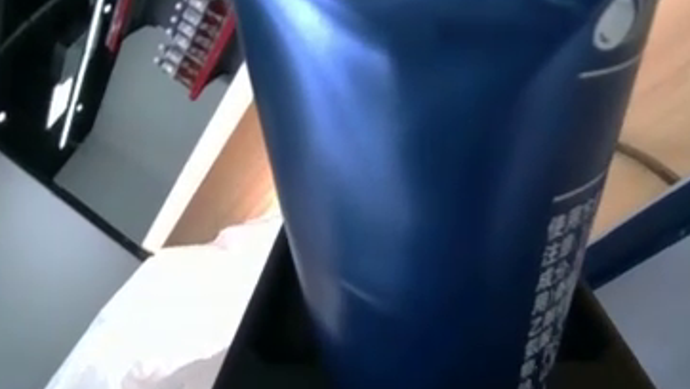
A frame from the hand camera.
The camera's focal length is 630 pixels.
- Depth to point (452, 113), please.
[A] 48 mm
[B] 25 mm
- [A] 48 mm
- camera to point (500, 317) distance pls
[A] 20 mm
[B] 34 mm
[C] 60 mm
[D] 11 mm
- [C] 60 mm
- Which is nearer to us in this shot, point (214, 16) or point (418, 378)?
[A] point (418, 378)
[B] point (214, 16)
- [A] point (418, 378)
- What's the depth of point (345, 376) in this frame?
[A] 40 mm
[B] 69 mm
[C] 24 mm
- [B] 69 mm
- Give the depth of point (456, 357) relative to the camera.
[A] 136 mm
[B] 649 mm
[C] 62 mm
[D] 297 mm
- [C] 62 mm
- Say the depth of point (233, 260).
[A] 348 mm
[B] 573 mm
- [A] 348 mm
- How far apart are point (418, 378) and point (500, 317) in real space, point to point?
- 11 mm
